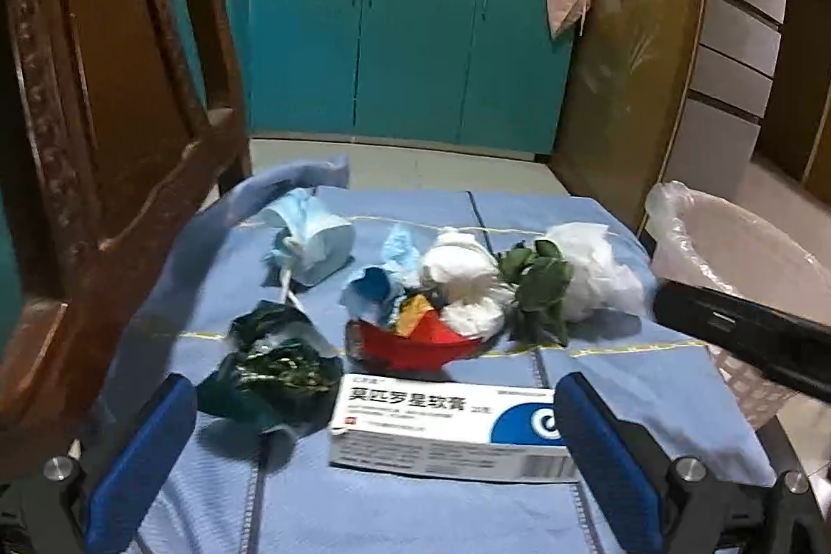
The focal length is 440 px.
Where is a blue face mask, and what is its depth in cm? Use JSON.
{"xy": [313, 244], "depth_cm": 30.8}
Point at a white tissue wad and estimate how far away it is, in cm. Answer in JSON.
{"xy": [602, 283], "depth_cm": 26.3}
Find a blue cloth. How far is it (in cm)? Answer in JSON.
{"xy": [261, 515], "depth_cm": 17.7}
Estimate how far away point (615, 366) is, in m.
0.261
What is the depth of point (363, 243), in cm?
37.5
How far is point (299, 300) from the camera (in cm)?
31.0
